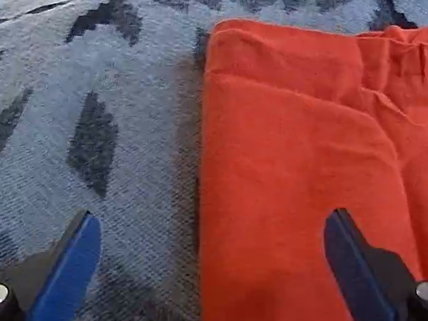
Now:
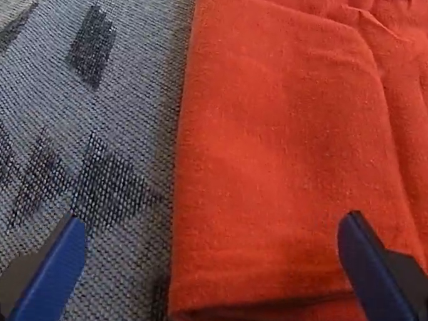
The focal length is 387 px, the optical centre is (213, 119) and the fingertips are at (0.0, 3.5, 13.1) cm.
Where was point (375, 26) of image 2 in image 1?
[390, 110]
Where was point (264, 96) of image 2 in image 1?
[283, 205]
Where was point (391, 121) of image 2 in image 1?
[412, 220]
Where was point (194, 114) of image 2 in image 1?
[213, 230]
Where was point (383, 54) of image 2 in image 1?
[401, 142]
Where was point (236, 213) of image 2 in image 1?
out of view
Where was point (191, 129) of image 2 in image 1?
[210, 247]
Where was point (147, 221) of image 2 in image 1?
out of view
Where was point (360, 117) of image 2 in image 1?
[382, 220]
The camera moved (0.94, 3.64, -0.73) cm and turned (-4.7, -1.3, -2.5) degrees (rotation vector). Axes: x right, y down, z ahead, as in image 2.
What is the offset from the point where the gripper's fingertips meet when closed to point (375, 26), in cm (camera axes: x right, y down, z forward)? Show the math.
Match in image 1: (390, 110)
Lens distortion: too large to triangulate
Depth by eye ≈ 19.9 cm
Right of the camera ≈ 9.1 cm
Down from the camera ≈ -5.2 cm
Offset = (right, down, depth) - fingertips = (9.1, -5.2, 19.9) - (0.0, 3.5, 13.1) = (9.1, -8.7, 6.8) cm
Between the fingers? no
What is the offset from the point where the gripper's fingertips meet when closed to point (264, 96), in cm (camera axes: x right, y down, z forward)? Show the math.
Match in image 1: (283, 205)
Lens distortion: small
Corrected for the turn = (283, 205) rotated by (4.7, 1.3, 2.5) degrees = (288, 176)
Parallax in y = 176 - 96 = 80 px
Pixels from centre = 176 - 119 = 57 px
Depth = (focal length * move down - pixels from centre * move ahead) / parallax = (387 * 3.64 - 57 * (-0.73)) / 80 = (1408.68 - (-41.61)) / 80 = 1450.29 / 80 = 18.1 cm
Right of the camera = (x - centre x) * depth / focal length = (264 - 213) * 18.1 / 387 = 2.4 cm
Down from the camera = (y - centre y) * depth / focal length = (96 - 119) * 18.1 / 387 = -1.1 cm
Offset = (right, down, depth) - fingertips = (2.4, -1.1, 18.1) - (0.0, 3.5, 13.1) = (2.4, -4.6, 5.0) cm
Between the fingers? no
